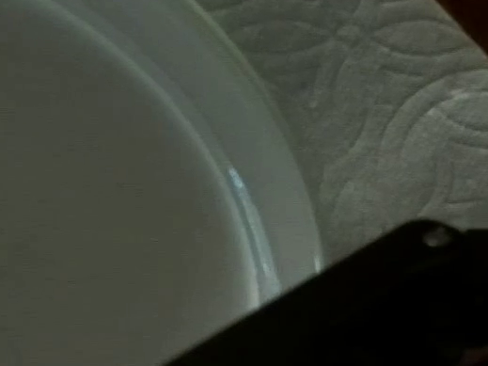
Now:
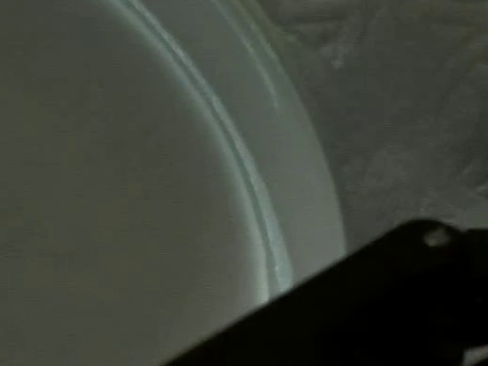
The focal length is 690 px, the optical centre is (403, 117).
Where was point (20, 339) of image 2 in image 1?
[29, 357]
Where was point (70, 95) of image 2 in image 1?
[82, 139]
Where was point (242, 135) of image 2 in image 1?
[231, 171]
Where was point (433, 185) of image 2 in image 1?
[396, 210]
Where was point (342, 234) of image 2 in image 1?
[318, 254]
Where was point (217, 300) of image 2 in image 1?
[208, 316]
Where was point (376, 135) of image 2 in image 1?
[346, 167]
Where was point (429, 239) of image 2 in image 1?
on the gripper
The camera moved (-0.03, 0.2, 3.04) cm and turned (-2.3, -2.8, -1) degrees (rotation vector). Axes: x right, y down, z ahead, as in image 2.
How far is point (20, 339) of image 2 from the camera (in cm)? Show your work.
Same point in image 1: (29, 357)
Lens distortion: small
With the camera's turn undone = (29, 357) rotated by (2.3, 2.8, 1) degrees = (72, 315)
Disparity in x = 72 - 20 = 52 px
Pixels from centre = 72 - 403 = -331 px
Depth = (focal length · move right - pixels from centre · move ahead) / disparity = (690 · (-0.03) - (-331) · 3.04) / 52 = (-20.7 - (-1006.24)) / 52 = 985.54 / 52 = 19.0 cm
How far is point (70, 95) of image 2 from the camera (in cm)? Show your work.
Same point in image 1: (82, 139)
Lens distortion: small
With the camera's turn undone = (82, 139) rotated by (2.3, 2.8, 1) degrees = (122, 106)
Disparity in x = 122 - 70 = 52 px
Pixels from centre = 122 - 403 = -281 px
Depth = (focal length · move right - pixels from centre · move ahead) / disparity = (690 · (-0.03) - (-281) · 3.04) / 52 = (-20.7 - (-854.24)) / 52 = 833.54 / 52 = 16.0 cm
